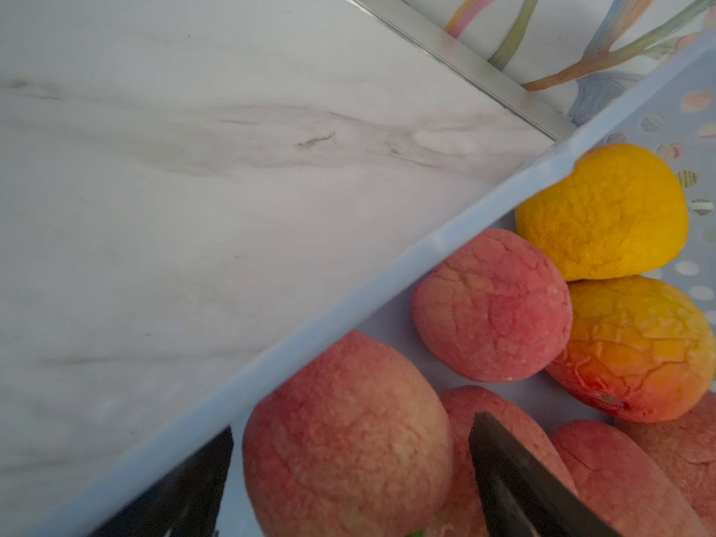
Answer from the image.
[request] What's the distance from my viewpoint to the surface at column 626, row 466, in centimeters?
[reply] Around 12.0 centimeters
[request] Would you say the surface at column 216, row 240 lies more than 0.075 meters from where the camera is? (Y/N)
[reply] Y
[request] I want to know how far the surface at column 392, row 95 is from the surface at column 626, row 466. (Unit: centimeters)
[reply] Around 18.8 centimeters
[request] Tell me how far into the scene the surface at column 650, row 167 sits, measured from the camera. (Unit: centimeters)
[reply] Around 12.1 centimeters
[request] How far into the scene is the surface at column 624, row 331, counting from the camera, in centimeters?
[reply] Around 12.3 centimeters
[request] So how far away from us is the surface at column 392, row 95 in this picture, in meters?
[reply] Around 0.165 meters
